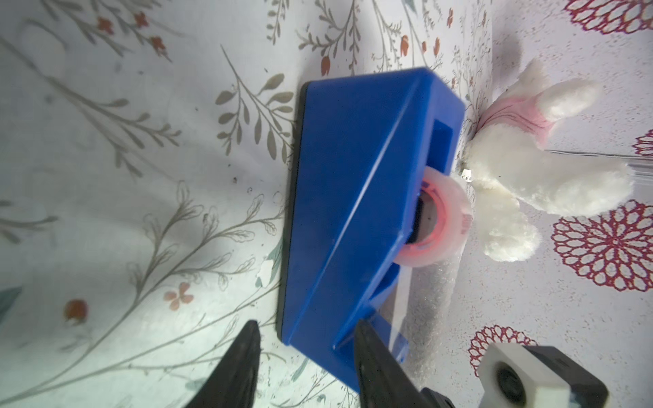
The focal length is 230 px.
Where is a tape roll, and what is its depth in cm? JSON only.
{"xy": [443, 217], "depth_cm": 10.4}
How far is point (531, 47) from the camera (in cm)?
41.2
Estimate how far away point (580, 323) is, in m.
0.542
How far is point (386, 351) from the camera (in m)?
0.073
